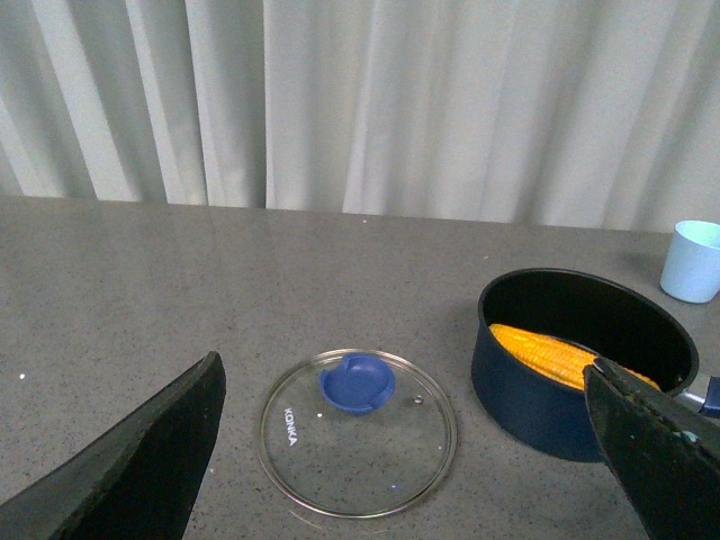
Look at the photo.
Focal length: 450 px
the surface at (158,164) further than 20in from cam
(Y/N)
Y
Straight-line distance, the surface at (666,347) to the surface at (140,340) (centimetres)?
50.0
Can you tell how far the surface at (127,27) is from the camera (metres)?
0.624
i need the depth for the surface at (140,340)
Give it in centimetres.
47.2
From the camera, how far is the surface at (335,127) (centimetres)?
68.5
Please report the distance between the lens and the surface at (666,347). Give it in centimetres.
37.5
